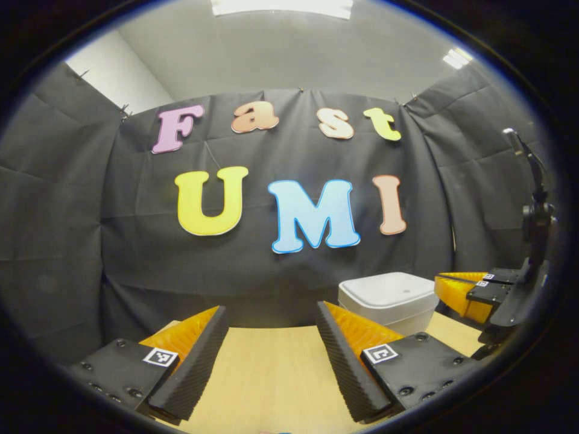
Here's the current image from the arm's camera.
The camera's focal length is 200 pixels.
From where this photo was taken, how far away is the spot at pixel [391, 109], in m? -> 1.133 metres
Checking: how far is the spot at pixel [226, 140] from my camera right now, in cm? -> 90.0 centimetres
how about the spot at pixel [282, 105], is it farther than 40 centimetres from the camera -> Yes
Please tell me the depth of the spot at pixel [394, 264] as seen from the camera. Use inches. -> 34.6 inches
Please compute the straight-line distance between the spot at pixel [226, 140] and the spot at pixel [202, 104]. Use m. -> 0.388 metres
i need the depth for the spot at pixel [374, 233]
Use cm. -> 89.4 centimetres
